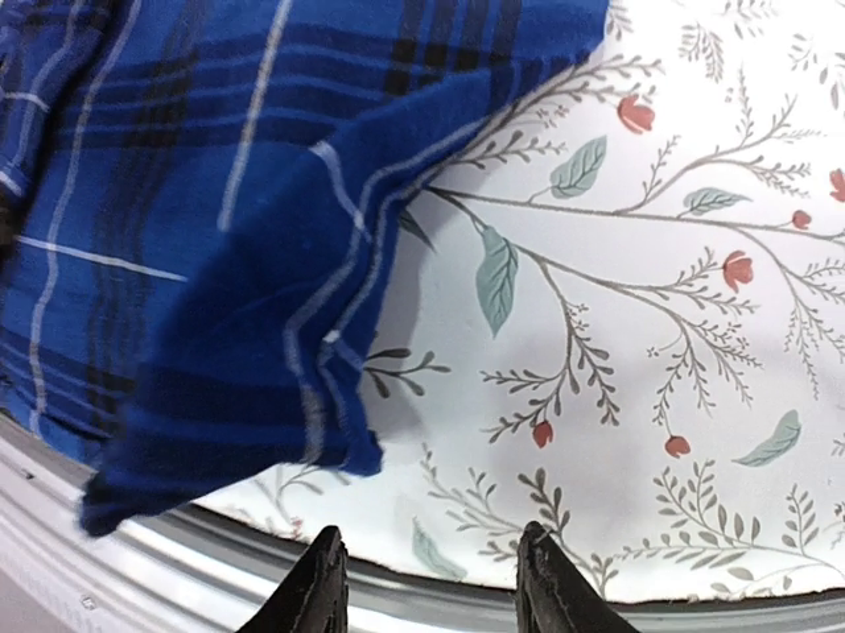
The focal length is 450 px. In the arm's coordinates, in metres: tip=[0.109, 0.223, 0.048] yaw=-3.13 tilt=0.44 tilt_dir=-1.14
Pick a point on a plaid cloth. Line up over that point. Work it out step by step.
Plaid cloth: pixel (215, 158)
Spot straight below the gripper: (455, 479)
Error right in the image ≈ -0.069 m
Error up in the image ≈ 0.101 m
Image right, in the arm's axes = (cos(yaw), sin(yaw)) = (cos(-3.13), sin(-3.13)) = (-1.000, -0.012)
Image up, in the arm's axes = (-sin(yaw), cos(yaw)) = (0.012, -1.000)
Move = error right × image right + error up × image up = -0.069 × (-1.000, -0.012) + 0.101 × (0.012, -1.000) = (0.070, -0.100) m
New position = tip + move = (0.109, 0.223) + (0.070, -0.100) = (0.179, 0.123) m
Length of the move = √(0.070² + (-0.100)²) = 0.122 m
Lined up already (within 0.02 m)? 0.122 ≥ 0.02, so no
